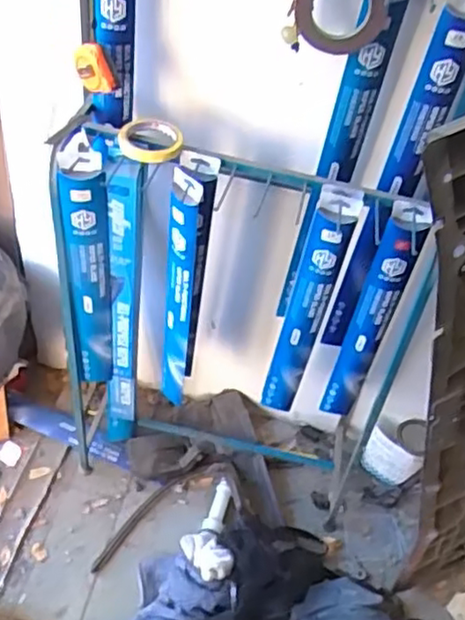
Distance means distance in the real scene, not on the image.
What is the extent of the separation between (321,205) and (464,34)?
0.996 ft

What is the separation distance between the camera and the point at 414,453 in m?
1.570

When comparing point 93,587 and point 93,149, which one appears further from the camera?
point 93,587

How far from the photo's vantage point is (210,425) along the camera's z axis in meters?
1.639

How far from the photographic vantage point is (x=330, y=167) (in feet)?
3.730

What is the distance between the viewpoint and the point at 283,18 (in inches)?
36.48

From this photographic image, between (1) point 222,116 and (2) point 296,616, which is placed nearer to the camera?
(1) point 222,116

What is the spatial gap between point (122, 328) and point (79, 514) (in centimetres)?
50.6

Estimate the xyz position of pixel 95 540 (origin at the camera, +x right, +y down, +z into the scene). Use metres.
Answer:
(-0.300, 0.503, 1.474)

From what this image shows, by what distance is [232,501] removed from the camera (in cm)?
152.1

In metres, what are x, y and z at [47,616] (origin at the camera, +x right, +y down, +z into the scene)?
(-0.372, 0.616, 1.358)

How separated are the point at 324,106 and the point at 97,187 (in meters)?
0.399

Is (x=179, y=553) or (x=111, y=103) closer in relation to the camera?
(x=111, y=103)

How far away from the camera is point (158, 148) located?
101.3cm

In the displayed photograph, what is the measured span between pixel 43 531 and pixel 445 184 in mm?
1118

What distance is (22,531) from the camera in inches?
57.65

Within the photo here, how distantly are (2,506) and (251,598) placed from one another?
58.8 centimetres

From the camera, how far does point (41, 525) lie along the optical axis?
4.845 ft

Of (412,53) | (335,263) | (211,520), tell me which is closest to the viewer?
(412,53)

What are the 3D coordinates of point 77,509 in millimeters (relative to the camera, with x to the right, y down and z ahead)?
(-349, 447, 1509)

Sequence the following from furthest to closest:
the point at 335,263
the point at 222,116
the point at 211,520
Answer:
the point at 211,520 > the point at 222,116 > the point at 335,263

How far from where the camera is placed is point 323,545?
151.4cm

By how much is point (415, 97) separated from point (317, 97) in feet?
0.530
